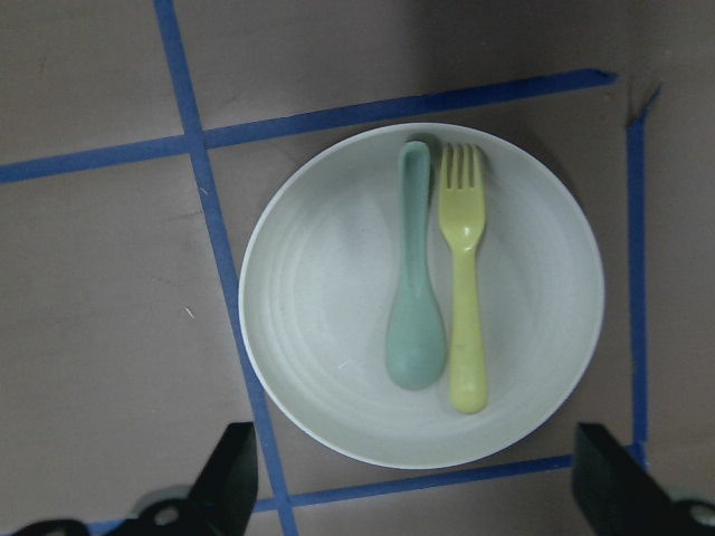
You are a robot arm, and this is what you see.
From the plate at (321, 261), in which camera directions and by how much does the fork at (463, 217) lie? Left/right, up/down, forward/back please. 7.8 cm right, 2.4 cm up, 2.4 cm back
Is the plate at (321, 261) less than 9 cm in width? no
